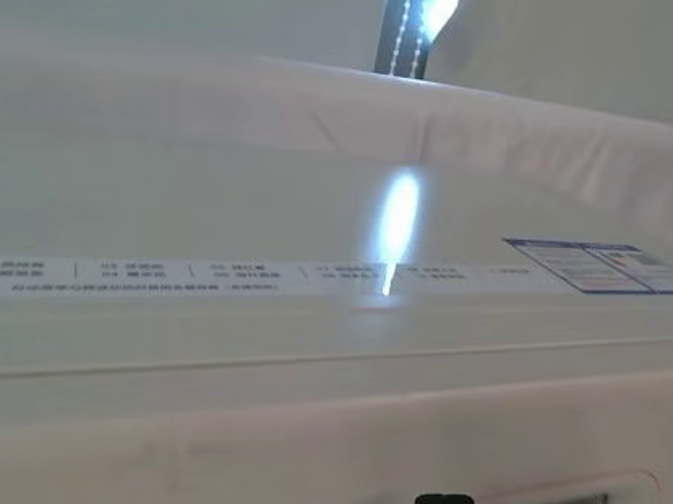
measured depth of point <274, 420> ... 0.154 metres
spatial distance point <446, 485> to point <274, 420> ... 0.060 metres
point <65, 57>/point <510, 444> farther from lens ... point <65, 57>
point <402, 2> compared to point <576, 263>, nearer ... point <576, 263>
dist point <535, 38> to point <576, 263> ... 0.577 metres
